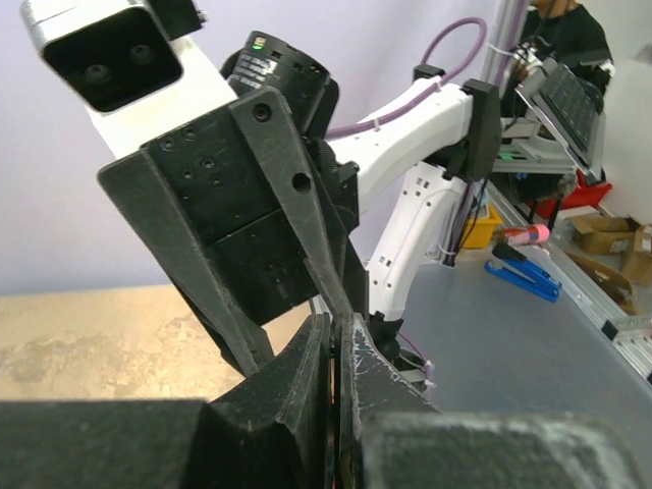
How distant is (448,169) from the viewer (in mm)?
481

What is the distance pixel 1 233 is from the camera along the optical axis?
0.727 metres

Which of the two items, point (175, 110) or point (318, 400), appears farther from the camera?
point (175, 110)

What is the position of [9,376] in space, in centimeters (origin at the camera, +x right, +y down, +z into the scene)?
(-42.7, 17.9, 62.1)

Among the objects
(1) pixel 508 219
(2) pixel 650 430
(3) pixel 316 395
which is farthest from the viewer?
(1) pixel 508 219

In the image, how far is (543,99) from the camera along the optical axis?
0.651m

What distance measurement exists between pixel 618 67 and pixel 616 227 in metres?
1.009

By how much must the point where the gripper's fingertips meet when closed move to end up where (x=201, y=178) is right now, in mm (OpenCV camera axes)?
(-55, -54, 39)

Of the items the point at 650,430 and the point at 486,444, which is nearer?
the point at 486,444

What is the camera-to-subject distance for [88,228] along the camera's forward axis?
748 mm

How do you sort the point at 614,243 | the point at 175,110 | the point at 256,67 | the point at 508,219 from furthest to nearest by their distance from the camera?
the point at 614,243
the point at 508,219
the point at 256,67
the point at 175,110

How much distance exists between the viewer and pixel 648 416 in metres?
0.614

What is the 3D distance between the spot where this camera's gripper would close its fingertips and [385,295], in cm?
38.9

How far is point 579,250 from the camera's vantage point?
2490 mm

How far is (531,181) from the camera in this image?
1389 millimetres

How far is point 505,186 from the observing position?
1.385 meters

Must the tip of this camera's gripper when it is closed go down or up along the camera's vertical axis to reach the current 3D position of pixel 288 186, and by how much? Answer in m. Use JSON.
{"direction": "up", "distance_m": 0.049}

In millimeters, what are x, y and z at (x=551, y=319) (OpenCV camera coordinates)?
(420, 139, 780)

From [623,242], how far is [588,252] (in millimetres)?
213

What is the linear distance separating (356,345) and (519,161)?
4.506 feet

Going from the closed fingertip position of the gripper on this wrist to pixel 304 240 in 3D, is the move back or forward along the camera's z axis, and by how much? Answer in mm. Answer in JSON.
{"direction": "forward", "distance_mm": 23}

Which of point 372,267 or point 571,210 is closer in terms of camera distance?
point 372,267

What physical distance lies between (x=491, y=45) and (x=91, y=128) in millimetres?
614

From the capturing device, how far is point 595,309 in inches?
31.17

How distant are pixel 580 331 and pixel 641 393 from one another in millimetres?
139

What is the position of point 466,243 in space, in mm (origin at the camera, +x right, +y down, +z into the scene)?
(302, -1, 922)

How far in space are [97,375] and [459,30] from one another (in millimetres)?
734
